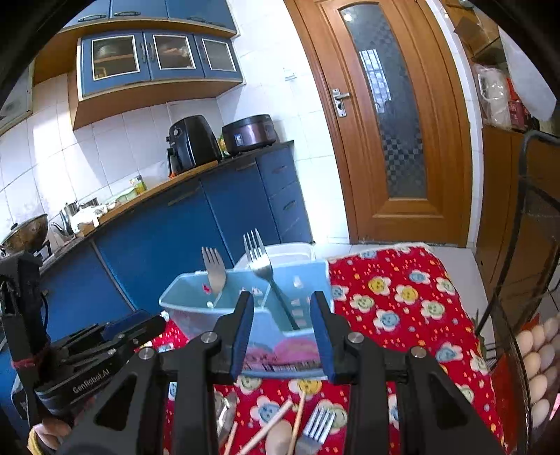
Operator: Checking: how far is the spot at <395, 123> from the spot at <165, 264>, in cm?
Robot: The distance separating the spot at <395, 123> and the spot at <165, 264> is roughly 130.6 centimeters.
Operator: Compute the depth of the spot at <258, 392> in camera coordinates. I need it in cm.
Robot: The distance from the camera to the spot at <258, 392> is 21.4 centimeters.
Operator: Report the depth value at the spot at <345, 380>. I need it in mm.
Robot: The range from the camera to the spot at <345, 380> is 65 millimeters.
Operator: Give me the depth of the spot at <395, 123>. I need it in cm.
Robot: The depth of the spot at <395, 123> is 94.2 centimeters.
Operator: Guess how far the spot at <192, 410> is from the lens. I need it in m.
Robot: The depth of the spot at <192, 410> is 0.043 meters.
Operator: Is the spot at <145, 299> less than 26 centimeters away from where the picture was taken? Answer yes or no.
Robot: No.
